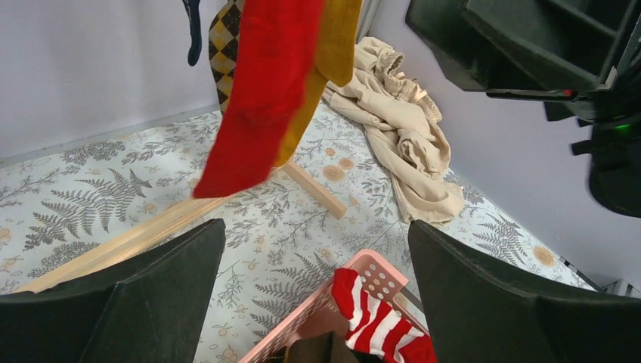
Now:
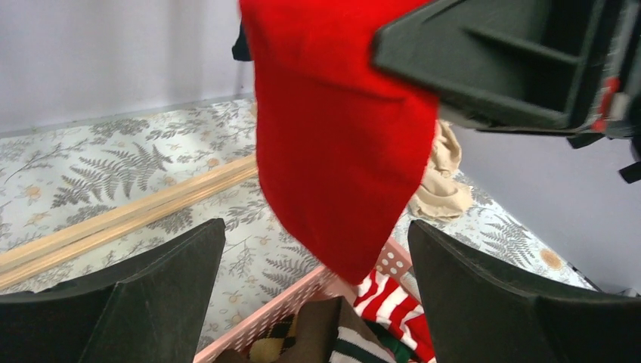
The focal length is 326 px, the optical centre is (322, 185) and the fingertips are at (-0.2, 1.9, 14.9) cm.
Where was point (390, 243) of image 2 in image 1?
[380, 263]
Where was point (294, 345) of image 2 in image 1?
out of view
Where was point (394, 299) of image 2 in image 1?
[386, 324]
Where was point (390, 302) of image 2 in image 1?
[383, 328]
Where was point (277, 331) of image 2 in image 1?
out of view
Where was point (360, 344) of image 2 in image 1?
out of view
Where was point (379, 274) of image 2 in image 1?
[370, 299]
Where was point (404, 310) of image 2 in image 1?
[398, 335]
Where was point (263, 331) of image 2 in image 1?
out of view
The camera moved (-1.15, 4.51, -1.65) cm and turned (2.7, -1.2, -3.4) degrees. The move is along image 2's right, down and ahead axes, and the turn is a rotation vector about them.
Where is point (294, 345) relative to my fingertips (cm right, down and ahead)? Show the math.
Same point in image 1: out of view, so can't triangulate
Depth by eye ≈ 26.9 cm
Right of the camera ≈ -2.3 cm
Down from the camera ≈ 13.4 cm
From the fingertips = (right, down, depth) - fingertips = (-2.3, 13.4, 26.9) - (-0.2, 1.9, 14.9) = (-2.1, 11.5, 12.0) cm
Would the fingertips close on that exact spot? no
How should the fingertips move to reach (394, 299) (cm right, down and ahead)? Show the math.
Same point in image 1: (386, 324)
Lens distortion: small
Corrected for the turn = (386, 324) rotated by (-2.7, 1.2, 3.4) degrees = (386, 347)
Parallax in y = 347 - 299 = 48 px
Pixels from centre = 347 - 185 = 162 px
Depth = (focal length · move down - pixels from centre · move ahead) / parallax = (326 · 4.51 - 162 · (-1.65)) / 48 = (1470.26 - (-267.3)) / 48 = 1737.56 / 48 = 36.2 cm
Right of the camera = (x - centre x) · depth / focal length = (394 - 322) · 36.2 / 326 = 8.0 cm
Down from the camera = (y - centre y) · depth / focal length = (299 - 185) · 36.2 / 326 = 12.7 cm
From the fingertips = (right, down, depth) - fingertips = (8.0, 12.7, 36.2) - (-0.2, 1.9, 14.9) = (8.2, 10.8, 21.3) cm
Would the fingertips close on that exact spot? no
